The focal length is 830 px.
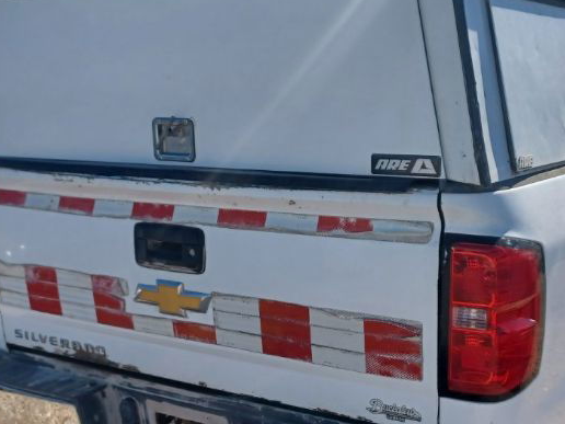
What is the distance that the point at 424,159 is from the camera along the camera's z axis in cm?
220

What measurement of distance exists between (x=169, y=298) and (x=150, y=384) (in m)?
0.34

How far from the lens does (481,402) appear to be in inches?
85.0

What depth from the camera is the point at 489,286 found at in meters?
2.09

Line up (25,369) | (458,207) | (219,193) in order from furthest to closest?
(25,369)
(219,193)
(458,207)

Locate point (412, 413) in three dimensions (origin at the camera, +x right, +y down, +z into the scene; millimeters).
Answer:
(361, 561, 2268)

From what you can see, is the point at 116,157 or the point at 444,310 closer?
the point at 444,310

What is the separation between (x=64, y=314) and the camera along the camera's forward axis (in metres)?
3.00

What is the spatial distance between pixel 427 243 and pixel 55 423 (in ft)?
4.91

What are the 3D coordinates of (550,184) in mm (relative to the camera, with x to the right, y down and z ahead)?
(769, -79, 2348)

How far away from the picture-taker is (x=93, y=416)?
286cm

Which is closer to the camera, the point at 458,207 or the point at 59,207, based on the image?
the point at 458,207

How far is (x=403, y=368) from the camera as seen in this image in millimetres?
2246

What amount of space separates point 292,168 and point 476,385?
807 mm

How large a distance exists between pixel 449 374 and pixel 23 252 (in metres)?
1.66

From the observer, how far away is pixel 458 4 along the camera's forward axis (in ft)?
7.04

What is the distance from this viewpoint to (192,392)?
2718 millimetres

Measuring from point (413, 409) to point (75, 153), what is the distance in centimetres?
149

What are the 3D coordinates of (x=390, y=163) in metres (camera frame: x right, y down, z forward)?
(0.29, -0.13, 2.25)

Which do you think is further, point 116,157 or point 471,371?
point 116,157

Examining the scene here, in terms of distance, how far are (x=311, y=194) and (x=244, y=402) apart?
724 millimetres

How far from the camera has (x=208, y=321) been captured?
261 centimetres

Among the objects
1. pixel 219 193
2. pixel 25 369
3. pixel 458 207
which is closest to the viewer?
pixel 458 207
